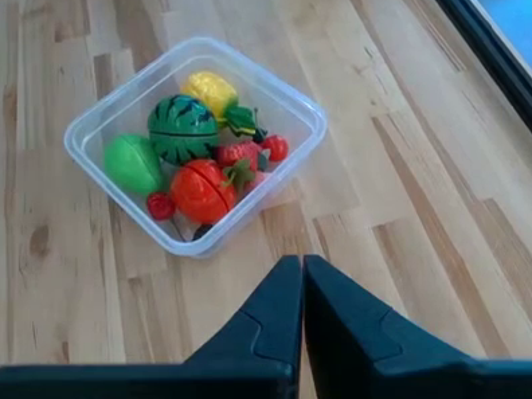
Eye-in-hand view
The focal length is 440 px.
Q: Quick check: width of the produce located at x=182, y=122? No need to be exact. Tell me briefly.
A: The width across the produce located at x=182, y=122 works out to 0.06 m.
Q: Quick check: width of the red tomato located at x=203, y=195? No need to be exact. Tell me briefly.
A: The width across the red tomato located at x=203, y=195 works out to 0.05 m.
Q: how far away is the red tomato located at x=203, y=195 from the camera in this shot
No need to be exact. Tell me briefly.
A: In camera coordinates, the red tomato located at x=203, y=195 has a depth of 0.35 m.
